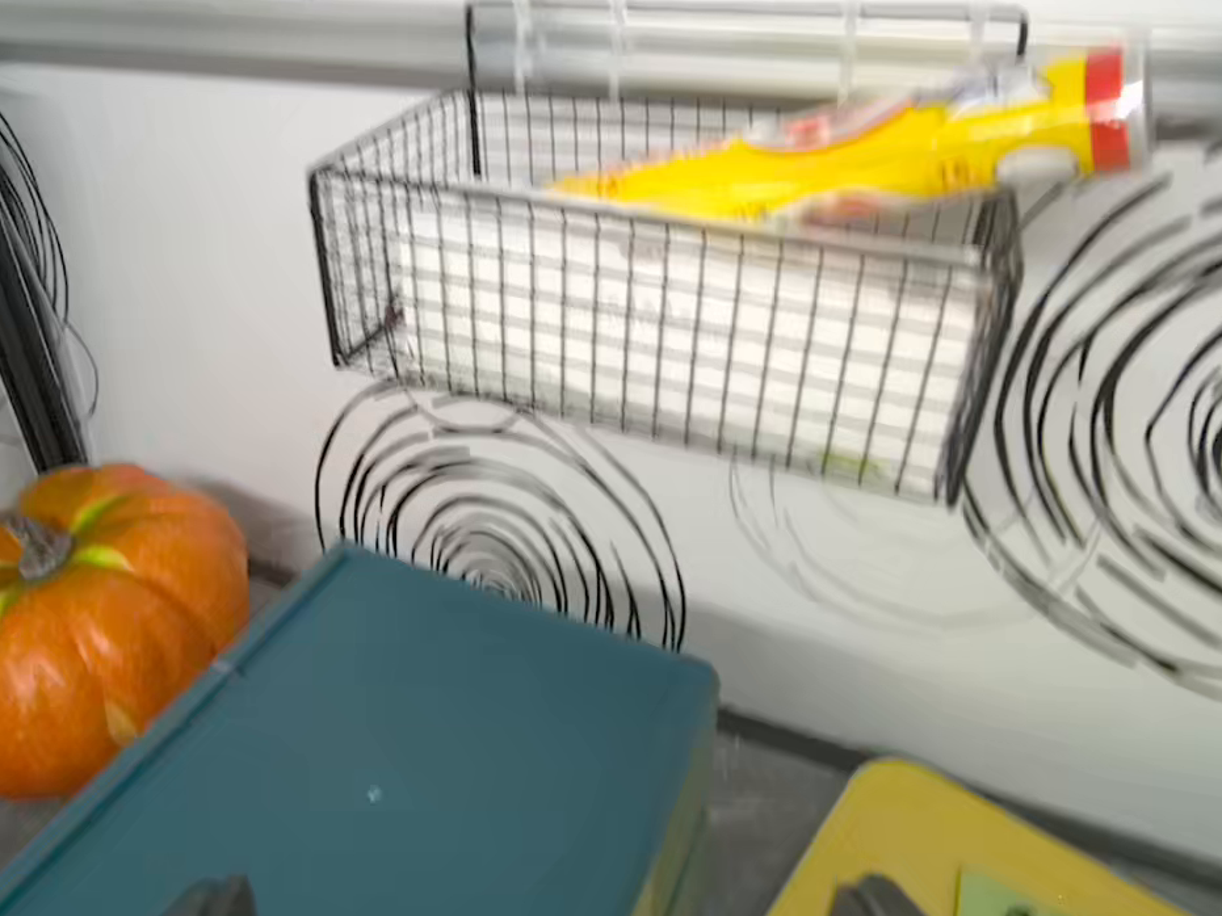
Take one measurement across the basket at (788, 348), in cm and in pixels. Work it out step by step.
Actual size ≈ 26.4 cm
Edges: (309, 179), (1000, 339)
Size in pixels = √((1000 - 309)² + (339 - 179)²) = 709 px
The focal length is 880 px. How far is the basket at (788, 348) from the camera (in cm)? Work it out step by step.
Distance from the camera = focal length · actual size / size in pixels = 880 · 26.4 / 709 = 32.8 cm
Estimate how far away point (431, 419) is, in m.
0.649
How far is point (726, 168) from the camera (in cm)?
34.9
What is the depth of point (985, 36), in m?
0.386
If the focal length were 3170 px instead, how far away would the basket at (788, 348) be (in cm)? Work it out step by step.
Distance from the camera = focal length · actual size / size in pixels = 3170 · 26.4 / 709 = 118.0 cm
